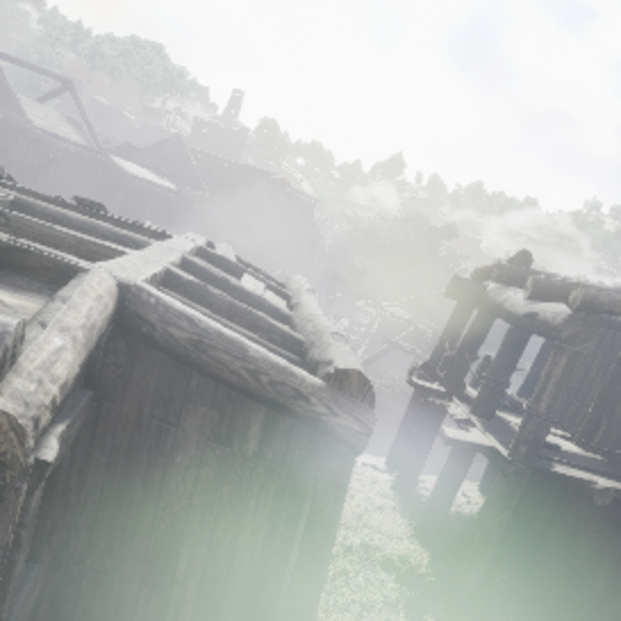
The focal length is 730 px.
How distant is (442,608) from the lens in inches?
390

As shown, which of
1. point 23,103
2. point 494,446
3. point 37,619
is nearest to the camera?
point 37,619

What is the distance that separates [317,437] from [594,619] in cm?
673

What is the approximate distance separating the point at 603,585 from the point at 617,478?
163cm

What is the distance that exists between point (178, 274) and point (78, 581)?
342 centimetres

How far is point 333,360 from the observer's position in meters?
6.69

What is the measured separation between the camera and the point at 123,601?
6203 mm

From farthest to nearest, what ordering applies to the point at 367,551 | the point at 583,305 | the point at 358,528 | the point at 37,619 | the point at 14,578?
the point at 358,528
the point at 367,551
the point at 583,305
the point at 37,619
the point at 14,578

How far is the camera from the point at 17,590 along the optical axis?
15.5 ft

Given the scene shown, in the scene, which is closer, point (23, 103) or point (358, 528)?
point (358, 528)

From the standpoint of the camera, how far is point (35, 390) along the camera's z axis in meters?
3.96

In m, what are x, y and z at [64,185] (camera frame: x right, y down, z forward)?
(-13.65, -6.85, 44.62)

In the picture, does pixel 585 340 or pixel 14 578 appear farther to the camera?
pixel 585 340

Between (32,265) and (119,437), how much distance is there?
151cm

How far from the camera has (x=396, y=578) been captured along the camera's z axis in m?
10.6

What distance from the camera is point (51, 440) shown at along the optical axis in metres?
4.66

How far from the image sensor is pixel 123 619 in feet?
20.4

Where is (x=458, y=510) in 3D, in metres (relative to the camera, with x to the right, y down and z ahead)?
(3.22, 4.36, 15.07)

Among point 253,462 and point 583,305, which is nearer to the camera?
point 253,462

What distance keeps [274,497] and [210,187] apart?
55.0 metres

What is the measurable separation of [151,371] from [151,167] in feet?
147

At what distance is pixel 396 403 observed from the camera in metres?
31.0

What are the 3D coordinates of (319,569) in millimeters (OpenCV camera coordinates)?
(107, 2338, 6368)
